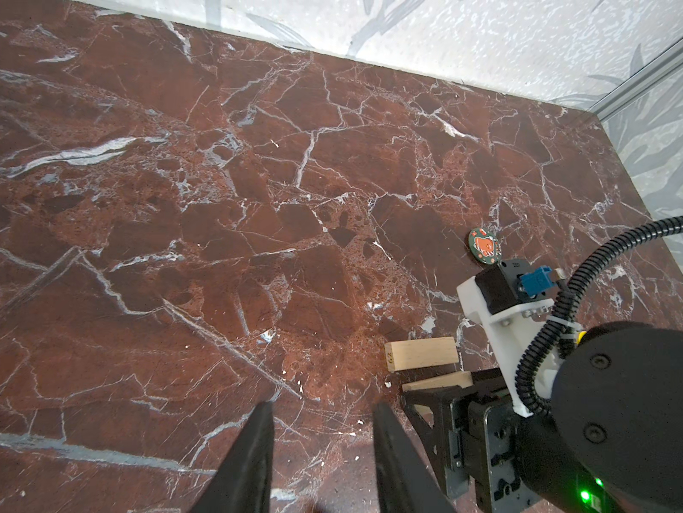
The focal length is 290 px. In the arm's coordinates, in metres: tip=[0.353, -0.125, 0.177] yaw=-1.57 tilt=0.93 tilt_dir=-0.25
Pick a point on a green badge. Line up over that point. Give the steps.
Green badge: pixel (483, 244)
Going straight down, the gripper lands at: (261, 407)
Error right in the image ≈ 0.267 m
Error up in the image ≈ 0.171 m
Image right, in the arm's axes = (cos(yaw), sin(yaw)) = (cos(-1.57), sin(-1.57)) = (0.001, -1.000)
Image up, in the arm's axes = (-sin(yaw), cos(yaw)) = (1.000, 0.001)
Move = error right × image right + error up × image up = 0.267 × (0.001, -1.000) + 0.171 × (1.000, 0.001) = (0.171, -0.267) m
Target = tip + move = (0.353, -0.125) + (0.171, -0.267) = (0.524, -0.392) m
Distance to move = √(0.171² + (-0.267)²) = 0.317 m
Already lined up (within 0.02 m)? 0.317 ≥ 0.02, so no
